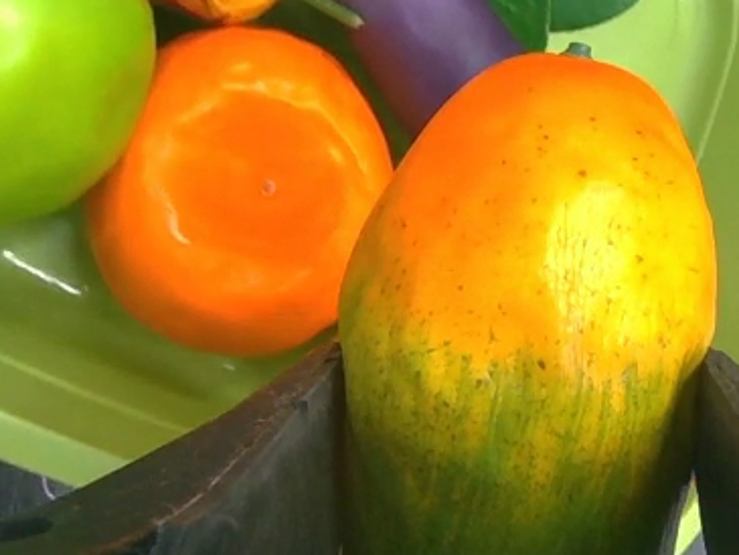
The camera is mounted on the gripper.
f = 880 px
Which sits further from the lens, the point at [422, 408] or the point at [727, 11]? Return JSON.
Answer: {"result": "point at [727, 11]"}
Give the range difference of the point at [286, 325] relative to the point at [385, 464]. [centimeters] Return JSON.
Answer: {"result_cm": 10.8}
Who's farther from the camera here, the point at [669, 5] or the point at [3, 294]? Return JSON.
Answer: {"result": "point at [669, 5]"}
